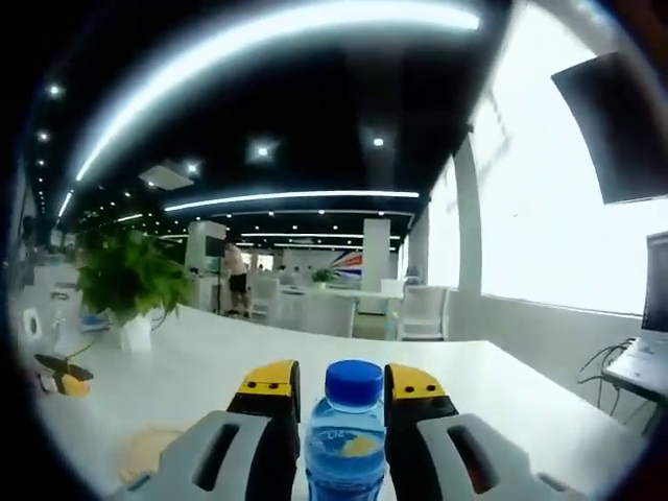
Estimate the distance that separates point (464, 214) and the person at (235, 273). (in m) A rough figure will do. 3.8 metres
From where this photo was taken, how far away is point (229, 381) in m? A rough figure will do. 0.4 metres
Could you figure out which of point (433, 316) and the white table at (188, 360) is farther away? Point (433, 316)
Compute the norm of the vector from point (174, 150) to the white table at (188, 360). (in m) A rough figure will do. 3.6 metres
